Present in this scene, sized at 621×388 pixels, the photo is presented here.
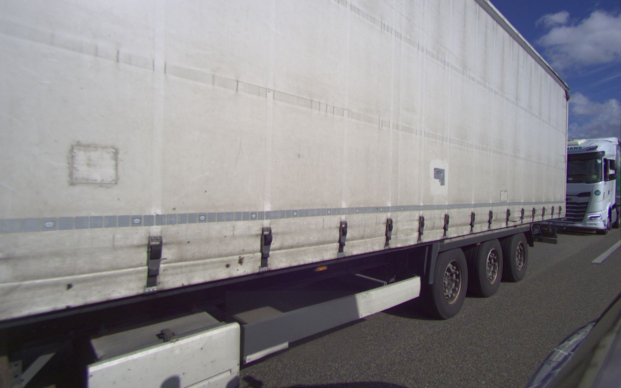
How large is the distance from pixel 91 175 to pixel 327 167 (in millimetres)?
1476

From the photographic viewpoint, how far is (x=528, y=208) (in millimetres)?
5538

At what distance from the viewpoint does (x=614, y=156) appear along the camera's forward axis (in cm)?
1281

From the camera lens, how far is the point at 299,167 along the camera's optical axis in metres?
2.22

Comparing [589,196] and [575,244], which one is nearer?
[575,244]

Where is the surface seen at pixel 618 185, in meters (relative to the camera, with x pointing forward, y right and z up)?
(13.49, 13.11, 0.21)

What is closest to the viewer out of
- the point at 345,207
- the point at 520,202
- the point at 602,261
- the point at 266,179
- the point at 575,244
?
the point at 266,179

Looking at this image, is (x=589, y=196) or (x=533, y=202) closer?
(x=533, y=202)

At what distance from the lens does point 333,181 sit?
2.42 metres

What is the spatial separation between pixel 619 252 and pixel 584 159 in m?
7.32

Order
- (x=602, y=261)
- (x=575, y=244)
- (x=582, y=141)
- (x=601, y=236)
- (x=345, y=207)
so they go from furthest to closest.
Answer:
(x=582, y=141) → (x=601, y=236) → (x=575, y=244) → (x=602, y=261) → (x=345, y=207)

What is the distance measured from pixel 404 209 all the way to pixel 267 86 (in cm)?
173

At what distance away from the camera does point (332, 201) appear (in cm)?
239

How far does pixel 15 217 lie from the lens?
123 cm

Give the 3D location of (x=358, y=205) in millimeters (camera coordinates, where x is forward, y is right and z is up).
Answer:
(2614, 428, -121)

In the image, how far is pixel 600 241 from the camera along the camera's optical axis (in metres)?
10.3

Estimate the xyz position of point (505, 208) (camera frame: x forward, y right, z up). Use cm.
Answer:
(470, 292, -25)

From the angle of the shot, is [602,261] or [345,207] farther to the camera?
[602,261]

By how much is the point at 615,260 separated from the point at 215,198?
9.38 metres

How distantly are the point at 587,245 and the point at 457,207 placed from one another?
870 centimetres

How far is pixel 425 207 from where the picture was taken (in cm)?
323

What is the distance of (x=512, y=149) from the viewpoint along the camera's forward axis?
4908 millimetres

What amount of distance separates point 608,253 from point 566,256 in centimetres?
141
